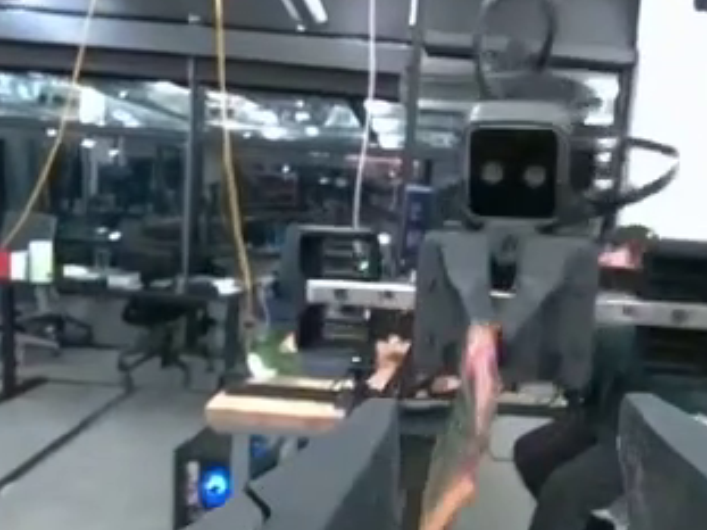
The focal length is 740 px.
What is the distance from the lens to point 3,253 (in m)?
4.865

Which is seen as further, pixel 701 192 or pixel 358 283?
pixel 701 192

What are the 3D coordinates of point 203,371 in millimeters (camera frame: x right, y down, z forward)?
(-1020, 752, 5274)

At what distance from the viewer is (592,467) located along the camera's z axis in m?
2.457

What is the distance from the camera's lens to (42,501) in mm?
3356

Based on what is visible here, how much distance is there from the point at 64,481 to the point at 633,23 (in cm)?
429.8

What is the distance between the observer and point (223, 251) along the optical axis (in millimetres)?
5100

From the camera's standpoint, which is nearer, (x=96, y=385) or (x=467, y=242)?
(x=467, y=242)

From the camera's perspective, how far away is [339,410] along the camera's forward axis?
208.1 centimetres

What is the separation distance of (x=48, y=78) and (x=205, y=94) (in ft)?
3.387

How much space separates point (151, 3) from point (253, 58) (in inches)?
29.35

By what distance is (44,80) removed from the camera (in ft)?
17.016

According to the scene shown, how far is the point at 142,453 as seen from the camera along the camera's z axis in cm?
392.9

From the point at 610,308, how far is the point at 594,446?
237.1 cm

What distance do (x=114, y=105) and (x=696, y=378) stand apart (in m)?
5.252

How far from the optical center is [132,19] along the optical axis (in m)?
5.107

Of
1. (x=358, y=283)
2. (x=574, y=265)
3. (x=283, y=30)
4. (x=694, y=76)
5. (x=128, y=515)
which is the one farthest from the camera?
(x=283, y=30)

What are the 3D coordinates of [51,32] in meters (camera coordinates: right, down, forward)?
(-1.938, -1.503, 5.154)

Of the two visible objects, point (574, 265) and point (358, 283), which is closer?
point (574, 265)

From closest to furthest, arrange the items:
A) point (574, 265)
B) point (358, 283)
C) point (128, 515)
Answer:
point (574, 265)
point (358, 283)
point (128, 515)

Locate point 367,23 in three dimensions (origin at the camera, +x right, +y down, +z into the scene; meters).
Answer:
(0.113, -1.579, 4.953)

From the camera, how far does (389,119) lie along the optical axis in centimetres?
496.4

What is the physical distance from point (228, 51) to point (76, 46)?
0.998 metres
